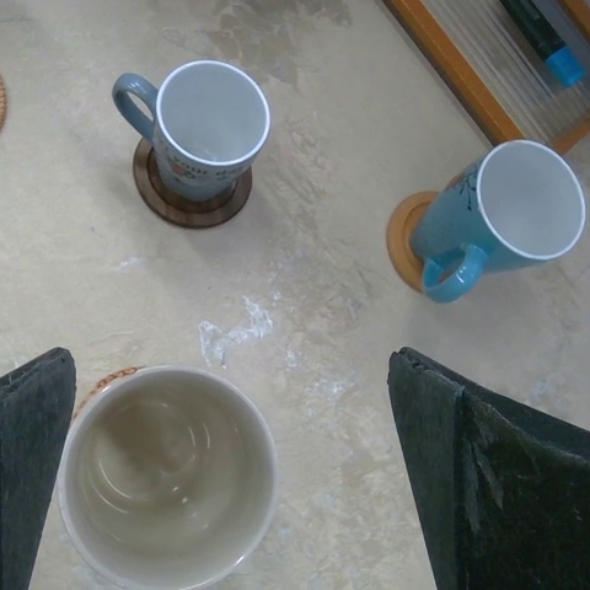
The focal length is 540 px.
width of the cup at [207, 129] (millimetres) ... 72
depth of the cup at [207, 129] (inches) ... 13
